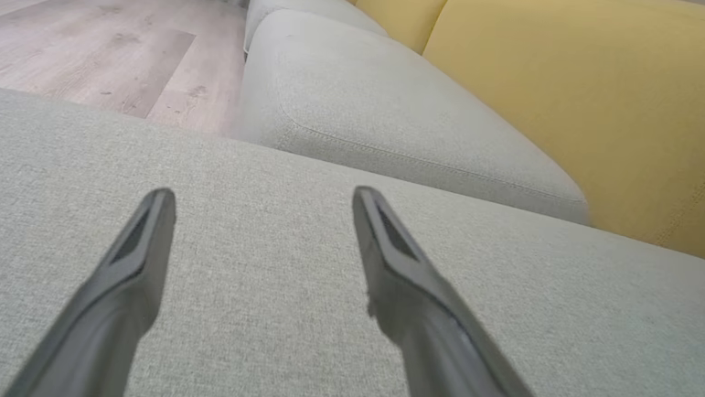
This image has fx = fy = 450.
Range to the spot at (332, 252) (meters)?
0.30

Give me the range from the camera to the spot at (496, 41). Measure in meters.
1.27

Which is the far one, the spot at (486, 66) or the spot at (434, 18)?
spot at (434, 18)

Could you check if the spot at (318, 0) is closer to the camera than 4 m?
yes

